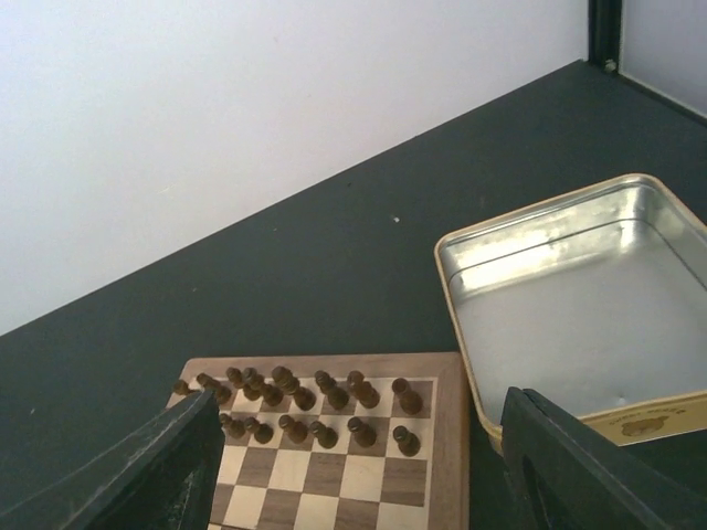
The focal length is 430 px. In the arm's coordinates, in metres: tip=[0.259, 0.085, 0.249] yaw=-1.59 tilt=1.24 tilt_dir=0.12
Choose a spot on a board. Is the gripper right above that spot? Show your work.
Board: at (278, 485)
Where the gripper would land: below the picture
Gap right in the picture ~ -0.151 m
Gap up in the picture ~ 0.062 m
Picture right, in the arm's axes = (cos(yaw), sin(yaw)) = (cos(-1.59), sin(-1.59)) = (-0.019, -1.000)
Picture up, in the arm's axes = (-sin(yaw), cos(yaw)) = (1.000, -0.019)
Move = gap right * picture right + gap up * picture up = -0.151 * (-0.019, -1.000) + 0.062 * (1.000, -0.019) = (0.065, 0.150) m
Goal = tip + move = (0.259, 0.085) + (0.065, 0.150) = (0.324, 0.235) m
Length of the move = sqrt(0.065**2 + 0.150**2) = 0.163 m
Lined up (within 0.02 m)? 0.163 >= 0.02, so no
